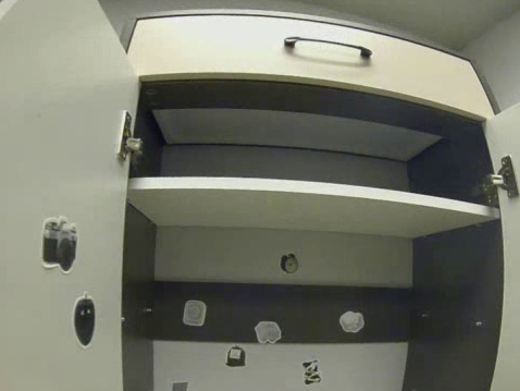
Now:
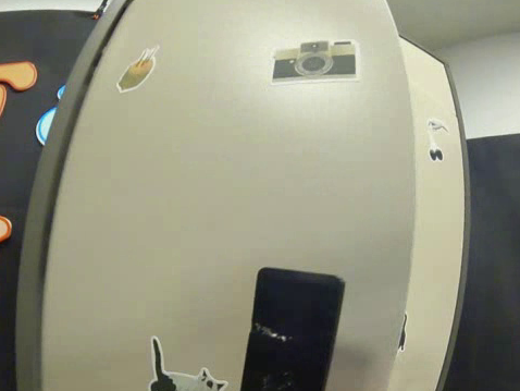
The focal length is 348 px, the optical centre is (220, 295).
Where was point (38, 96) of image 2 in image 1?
hidden
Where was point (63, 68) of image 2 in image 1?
hidden
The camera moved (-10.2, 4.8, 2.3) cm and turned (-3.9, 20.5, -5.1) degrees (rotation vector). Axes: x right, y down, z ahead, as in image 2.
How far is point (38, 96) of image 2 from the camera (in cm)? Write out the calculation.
In image 1: hidden, so can't triangulate
Estimated depth ≈ 53.1 cm
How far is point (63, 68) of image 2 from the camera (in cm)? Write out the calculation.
In image 1: hidden, so can't triangulate
Estimated depth ≈ 53.6 cm
